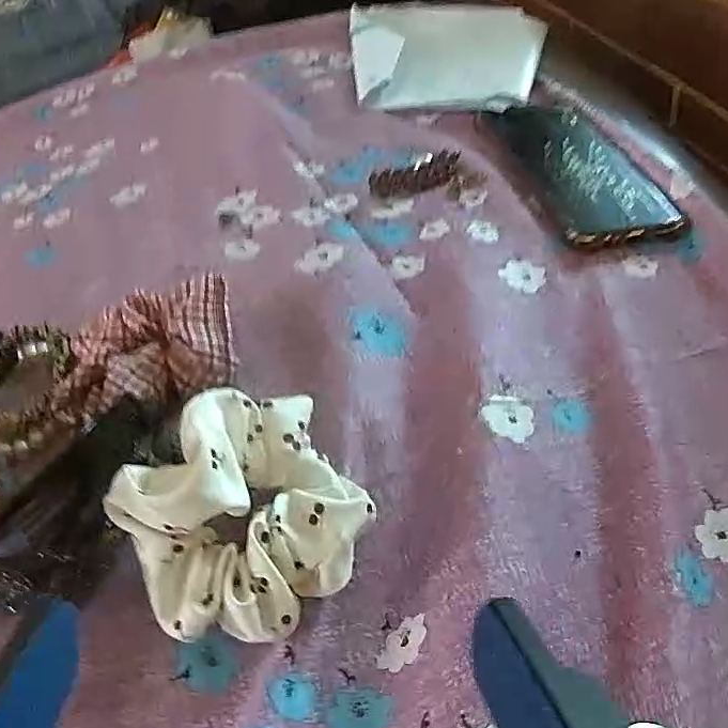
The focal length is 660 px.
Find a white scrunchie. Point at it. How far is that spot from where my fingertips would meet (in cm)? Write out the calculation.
Where the fingertips would meet: pixel (280, 610), depth ≈ 12.9 cm
White scrunchie: pixel (299, 539), depth ≈ 21.6 cm
Forward = object depth − fingertip depth = 21.6 − 12.9 = 8.7 cm
Right of the fingertips ≈ 0.7 cm
Down from the fingertips ≈ 0.0 cm
Total distance = √(forward² + right² + down²) = √(8.7² + 0.7² + 0.0²) = 8.7 cm
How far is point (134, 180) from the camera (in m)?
0.447
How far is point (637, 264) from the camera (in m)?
0.300
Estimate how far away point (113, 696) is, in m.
0.220
